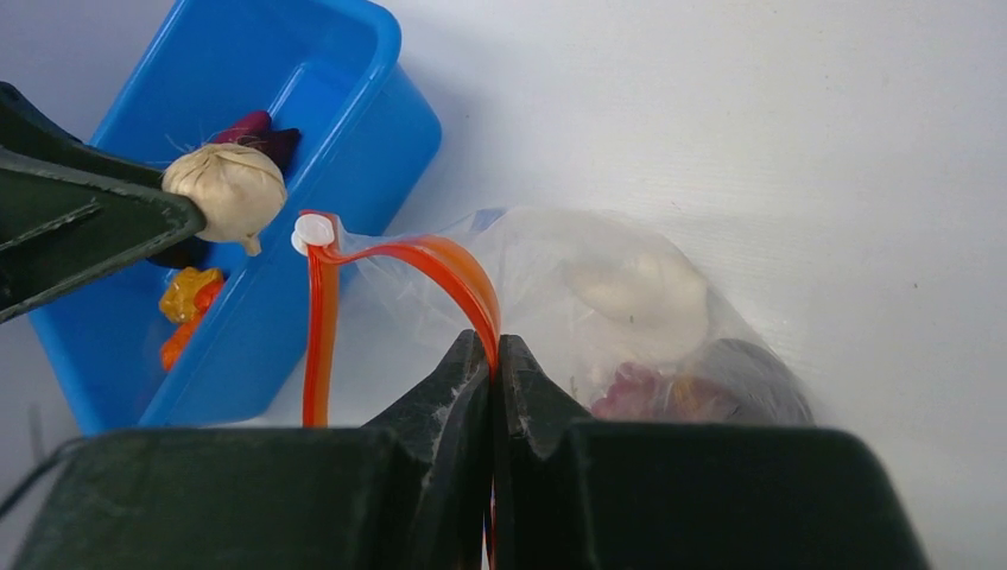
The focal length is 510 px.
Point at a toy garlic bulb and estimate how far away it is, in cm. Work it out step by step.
Pixel: (225, 175)
Edge pixels: (201, 236), (244, 146)
Apparent span = √((244 − 201)² + (236 − 146)²) = 100 px
Real span ≈ 4.3 cm
Depth = focal length × real span / apparent span = 510 × 4.3 / 100 = 21.9 cm
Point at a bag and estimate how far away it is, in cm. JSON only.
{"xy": [564, 278], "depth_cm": 37.9}
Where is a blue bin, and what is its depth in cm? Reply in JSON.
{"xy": [295, 58], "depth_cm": 57.8}
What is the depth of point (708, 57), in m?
0.378
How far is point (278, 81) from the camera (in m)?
0.584
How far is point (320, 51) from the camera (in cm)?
53.8
